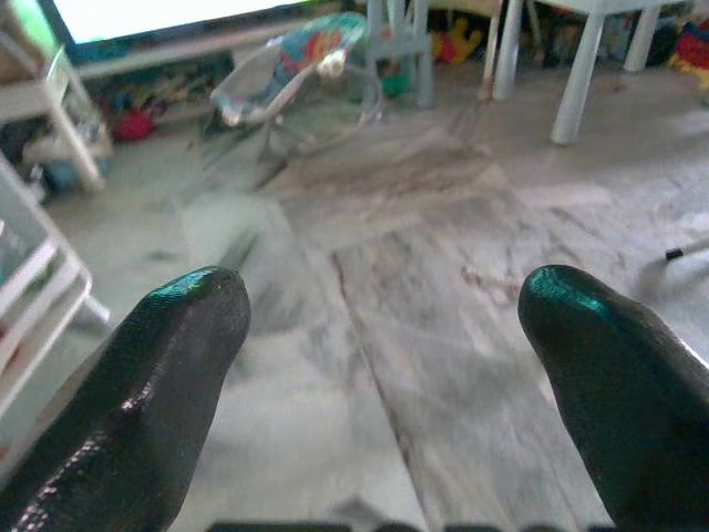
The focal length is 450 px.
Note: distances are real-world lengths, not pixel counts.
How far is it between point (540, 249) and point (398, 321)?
0.444m

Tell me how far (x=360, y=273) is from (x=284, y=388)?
0.369 metres

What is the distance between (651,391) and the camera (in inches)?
2.58

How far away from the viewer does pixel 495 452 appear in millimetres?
814

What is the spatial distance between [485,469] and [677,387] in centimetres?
83.0

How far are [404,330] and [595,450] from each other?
0.958 m

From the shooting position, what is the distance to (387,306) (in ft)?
3.556

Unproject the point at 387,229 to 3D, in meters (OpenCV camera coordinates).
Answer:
(0.084, -0.102, 1.294)

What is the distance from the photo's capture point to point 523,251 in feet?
3.891

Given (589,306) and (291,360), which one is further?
(291,360)

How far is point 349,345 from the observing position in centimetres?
101.0

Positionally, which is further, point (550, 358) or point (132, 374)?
point (550, 358)

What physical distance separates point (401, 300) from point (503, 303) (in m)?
0.239

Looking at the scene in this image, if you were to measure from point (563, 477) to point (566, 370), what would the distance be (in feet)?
2.728

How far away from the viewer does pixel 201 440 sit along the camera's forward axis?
8.0cm

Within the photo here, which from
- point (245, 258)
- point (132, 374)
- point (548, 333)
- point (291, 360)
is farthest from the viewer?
point (245, 258)

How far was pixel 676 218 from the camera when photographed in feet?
4.036

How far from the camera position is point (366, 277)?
116.0 cm

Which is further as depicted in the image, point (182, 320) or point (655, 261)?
point (655, 261)

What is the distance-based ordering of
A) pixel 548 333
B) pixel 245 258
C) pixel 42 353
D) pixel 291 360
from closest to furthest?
pixel 548 333
pixel 42 353
pixel 291 360
pixel 245 258

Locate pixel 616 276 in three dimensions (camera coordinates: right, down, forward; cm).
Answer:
(62.9, 2.6, 109.3)

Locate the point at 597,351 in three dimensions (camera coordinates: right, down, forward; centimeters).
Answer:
(4.1, 1.5, 7.7)

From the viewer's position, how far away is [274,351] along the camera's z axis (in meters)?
1.010
